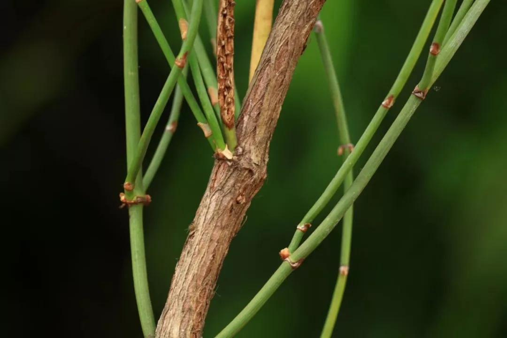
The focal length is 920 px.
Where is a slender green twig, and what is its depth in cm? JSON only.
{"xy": [165, 135], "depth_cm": 12.5}
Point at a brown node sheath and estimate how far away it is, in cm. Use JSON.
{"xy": [135, 201], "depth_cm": 11.0}
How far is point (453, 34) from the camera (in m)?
0.103
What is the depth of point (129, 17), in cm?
10.7
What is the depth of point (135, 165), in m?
0.106
